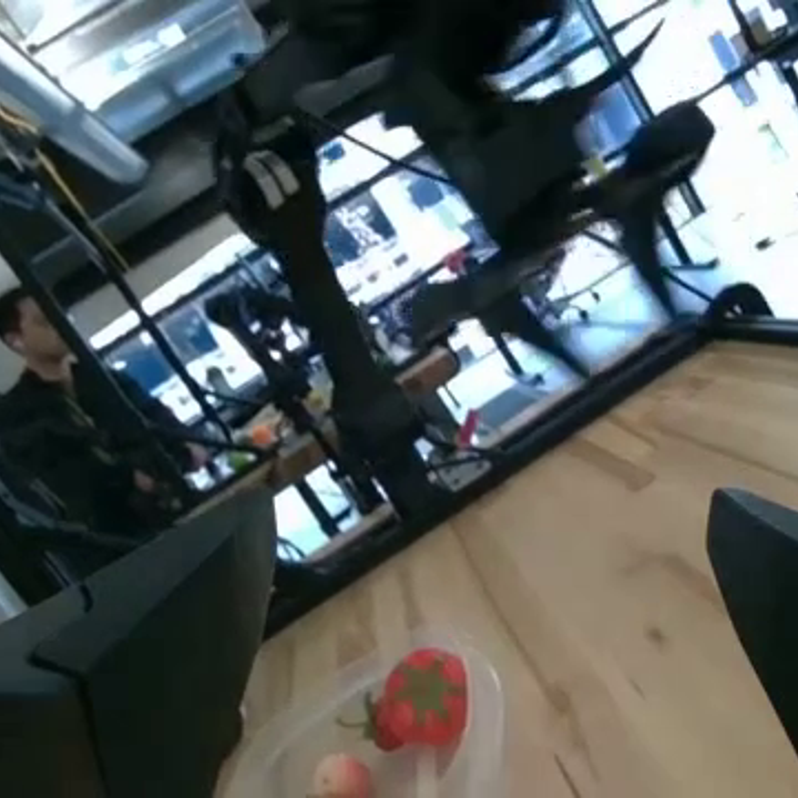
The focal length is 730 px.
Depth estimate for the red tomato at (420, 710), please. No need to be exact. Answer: I'd estimate 404 mm.
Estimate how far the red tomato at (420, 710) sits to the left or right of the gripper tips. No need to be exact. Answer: 25 mm to the left, roughly.
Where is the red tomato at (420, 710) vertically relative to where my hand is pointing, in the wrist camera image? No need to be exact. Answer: 252 mm down relative to the gripper axis.
